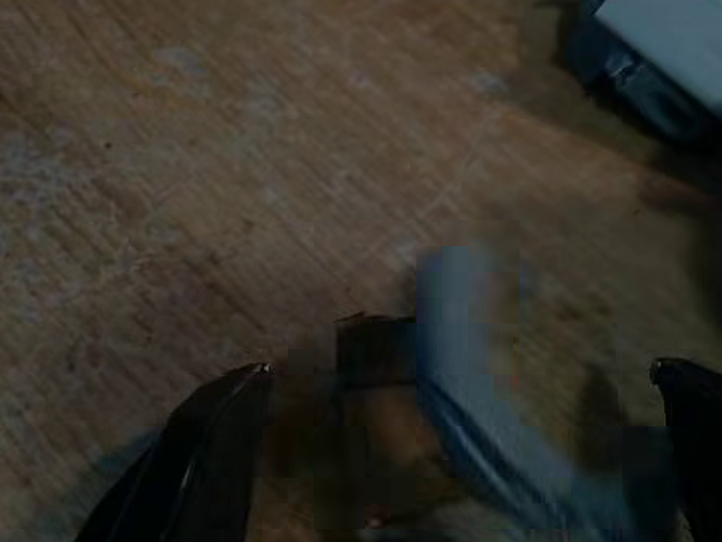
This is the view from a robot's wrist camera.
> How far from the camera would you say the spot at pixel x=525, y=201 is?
~14.5 centimetres.
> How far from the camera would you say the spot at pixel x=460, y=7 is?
~18.2 centimetres.
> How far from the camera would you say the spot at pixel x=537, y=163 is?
~15.2 centimetres.
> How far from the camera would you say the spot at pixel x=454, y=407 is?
~10.8 centimetres.
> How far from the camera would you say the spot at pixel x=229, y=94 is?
~15.7 centimetres.
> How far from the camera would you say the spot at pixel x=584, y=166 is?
~15.2 centimetres.
